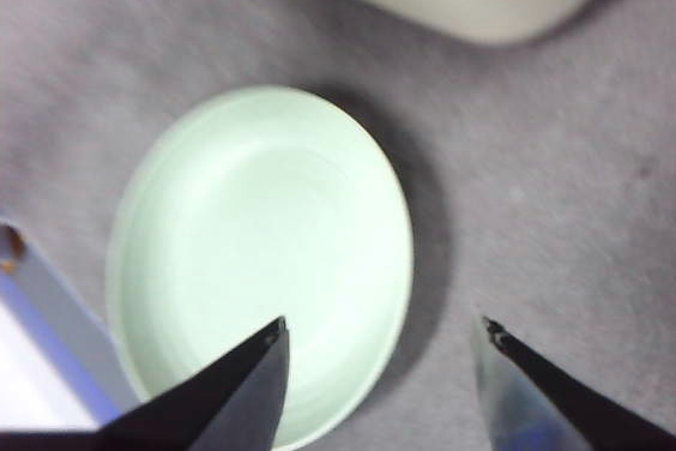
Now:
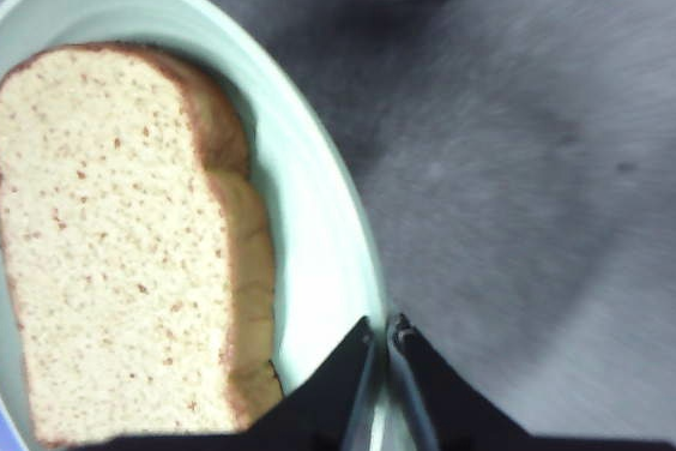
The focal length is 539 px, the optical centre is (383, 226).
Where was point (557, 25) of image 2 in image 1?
[638, 75]
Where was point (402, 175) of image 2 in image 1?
[486, 198]
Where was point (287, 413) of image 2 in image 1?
on the gripper
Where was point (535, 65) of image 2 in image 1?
[615, 108]
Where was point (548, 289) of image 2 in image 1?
[616, 308]
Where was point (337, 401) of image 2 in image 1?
on the gripper
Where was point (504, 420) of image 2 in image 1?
on the gripper
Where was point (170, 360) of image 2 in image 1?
hidden
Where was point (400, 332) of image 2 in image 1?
on the gripper
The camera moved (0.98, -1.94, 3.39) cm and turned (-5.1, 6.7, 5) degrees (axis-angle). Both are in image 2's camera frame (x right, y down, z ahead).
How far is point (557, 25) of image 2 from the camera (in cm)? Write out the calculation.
In image 1: (638, 75)
Lens distortion: small
Corrected for the turn = (638, 75) rotated by (5.1, -6.7, -5) degrees = (555, 11)
Disparity in y = 11 − 25 = -14 px
Pixels from centre = 11 − 226 = -215 px
Depth = (focal length × move down − pixels from centre × move ahead) ÷ disparity = (539 × (-1.94) − (-215) × 3.39) ÷ (-14) = (-1045.66 − (-728.85)) ÷ (-14) = -316.81 ÷ (-14) = 22.6 cm
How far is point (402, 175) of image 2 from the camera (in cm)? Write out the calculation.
In image 1: (486, 198)
Lens distortion: small
Corrected for the turn = (486, 198) rotated by (5.1, -6.7, -5) degrees = (418, 144)
Disparity in y = 144 − 175 = -31 px
Pixels from centre = 144 − 226 = -82 px
Depth = (focal length × move down − pixels from centre × move ahead) ÷ disparity = (539 × (-1.94) − (-82) × 3.39) ÷ (-31) = (-1045.66 − (-277.98)) ÷ (-31) = -767.68 ÷ (-31) = 24.8 cm
